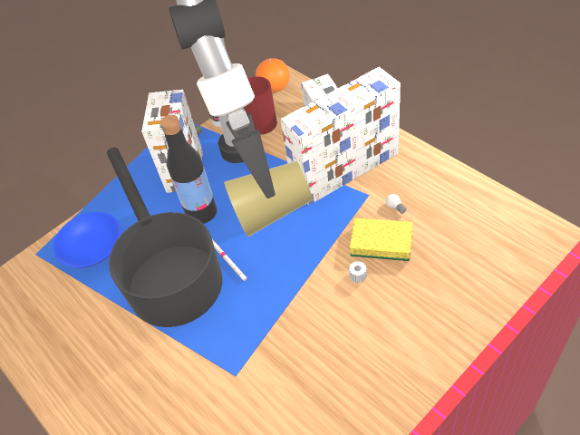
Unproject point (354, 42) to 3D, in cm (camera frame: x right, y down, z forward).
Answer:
(27.2, -73.7, 264.1)

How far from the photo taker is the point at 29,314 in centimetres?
108.4

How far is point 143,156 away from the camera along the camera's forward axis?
1.297 m

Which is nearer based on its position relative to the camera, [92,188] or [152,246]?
[152,246]

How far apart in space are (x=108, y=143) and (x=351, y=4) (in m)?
1.245

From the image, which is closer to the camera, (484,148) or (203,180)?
(203,180)

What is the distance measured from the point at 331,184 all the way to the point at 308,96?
20.3 centimetres

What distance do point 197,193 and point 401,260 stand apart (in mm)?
373

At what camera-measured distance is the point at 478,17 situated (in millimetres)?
2650

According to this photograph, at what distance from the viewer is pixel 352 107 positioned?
3.475 feet

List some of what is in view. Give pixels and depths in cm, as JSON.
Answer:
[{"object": "gear", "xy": [358, 272], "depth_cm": 103.5}, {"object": "cup", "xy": [273, 207], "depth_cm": 90.0}]

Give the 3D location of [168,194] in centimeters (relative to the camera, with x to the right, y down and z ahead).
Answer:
(-23.7, -4.5, 122.2)

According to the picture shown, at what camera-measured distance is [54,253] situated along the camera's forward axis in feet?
3.687

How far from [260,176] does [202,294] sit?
0.824ft

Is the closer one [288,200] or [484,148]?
[288,200]

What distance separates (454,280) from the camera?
1.031 m

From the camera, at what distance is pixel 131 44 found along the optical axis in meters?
2.813

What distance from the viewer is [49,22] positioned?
9.871 feet
